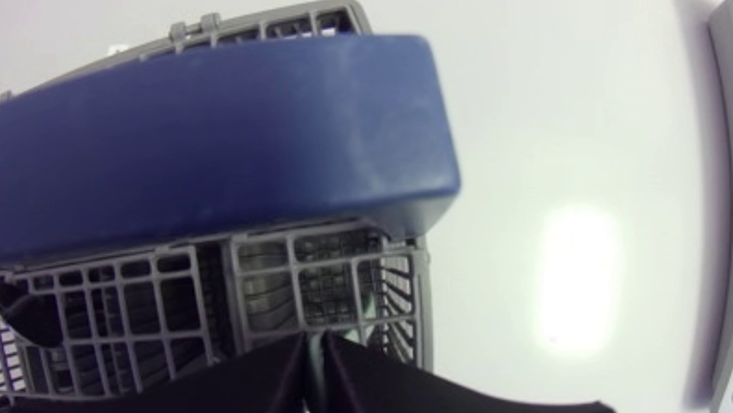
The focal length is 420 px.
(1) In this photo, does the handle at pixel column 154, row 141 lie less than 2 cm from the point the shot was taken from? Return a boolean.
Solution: false
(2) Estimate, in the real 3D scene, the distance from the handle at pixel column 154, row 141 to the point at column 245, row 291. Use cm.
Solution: The point at column 245, row 291 lies at a distance from the handle at pixel column 154, row 141 of about 8.4 cm.
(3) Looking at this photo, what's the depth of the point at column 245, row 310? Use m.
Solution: Along the camera's viewing axis, the point at column 245, row 310 is 0.108 m out.
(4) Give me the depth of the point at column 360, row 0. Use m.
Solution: The distance between the lens and the point at column 360, row 0 is 0.260 m.
